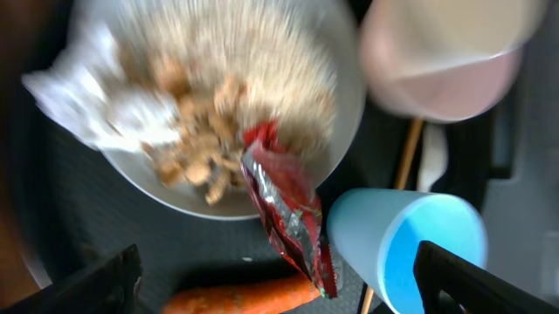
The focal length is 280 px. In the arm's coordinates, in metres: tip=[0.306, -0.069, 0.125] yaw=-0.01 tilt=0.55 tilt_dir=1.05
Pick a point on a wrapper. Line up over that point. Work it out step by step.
Wrapper: at (284, 201)
Going straight down, the gripper lands at: (233, 207)
Gap right in the picture ≈ 0.021 m
Gap up in the picture ≈ 0.010 m
Picture right, in the arm's axes = (cos(yaw), sin(yaw)) = (cos(-0.01), sin(-0.01)) = (1.000, -0.010)
Picture up, in the arm's axes = (-sin(yaw), cos(yaw)) = (0.010, 1.000)
Move = gap right * picture right + gap up * picture up = 0.021 * (1.000, -0.010) + 0.010 * (0.010, 1.000) = (0.021, 0.010) m
Target = tip + move = (0.306, -0.069) + (0.021, 0.010) = (0.327, -0.059) m
Length of the move = sqrt(0.021^2 + 0.010^2) = 0.023 m
Already lined up (within 0.02 m)? 0.023 >= 0.02, so no
